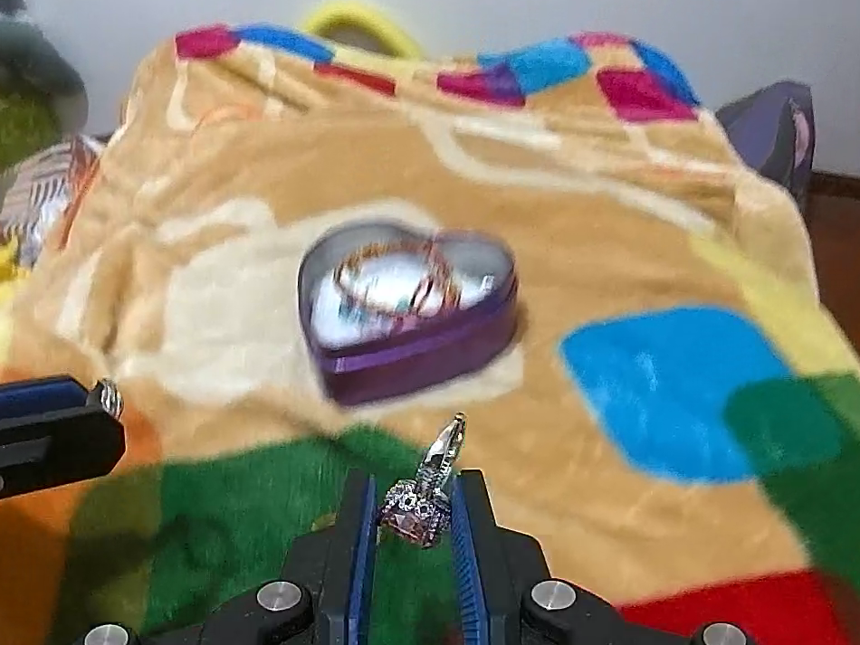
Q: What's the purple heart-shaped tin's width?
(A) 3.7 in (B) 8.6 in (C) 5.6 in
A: A
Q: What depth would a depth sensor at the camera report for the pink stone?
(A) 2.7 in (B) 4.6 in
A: B
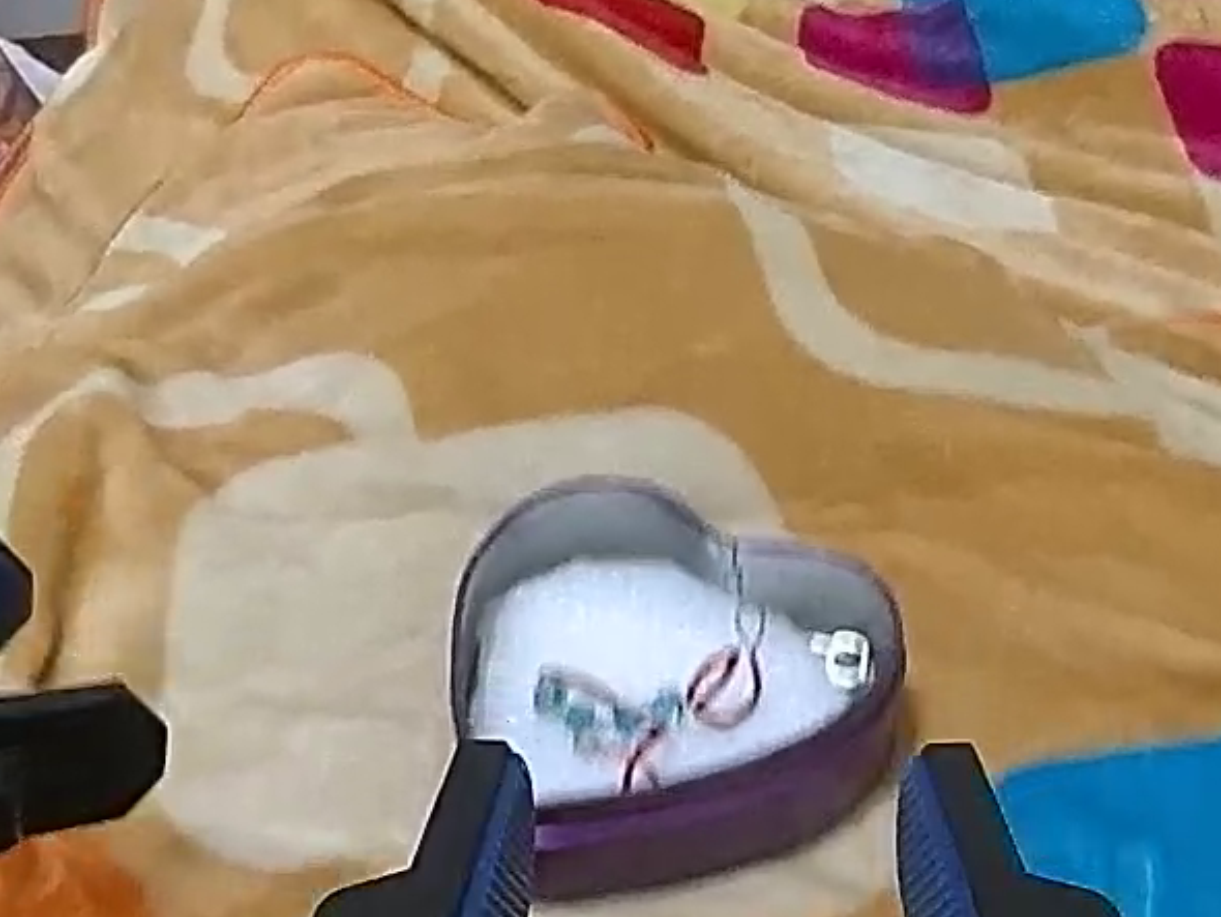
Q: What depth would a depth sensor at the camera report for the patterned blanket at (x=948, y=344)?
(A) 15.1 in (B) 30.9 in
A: A
